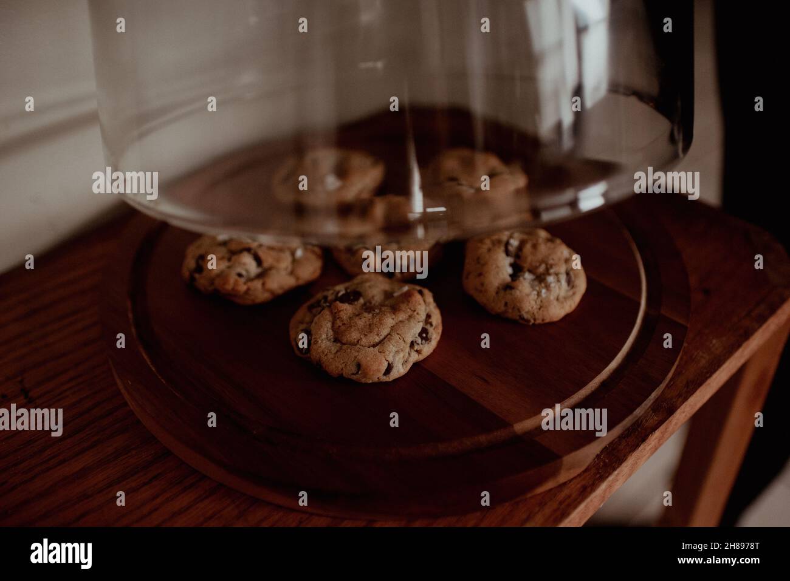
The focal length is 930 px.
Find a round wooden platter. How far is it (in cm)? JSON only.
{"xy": [431, 402], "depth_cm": 48.2}
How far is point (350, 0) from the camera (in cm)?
50.9
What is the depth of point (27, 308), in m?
0.570
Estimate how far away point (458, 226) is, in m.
0.412
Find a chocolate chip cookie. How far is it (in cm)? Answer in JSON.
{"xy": [366, 328], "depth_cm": 49.9}
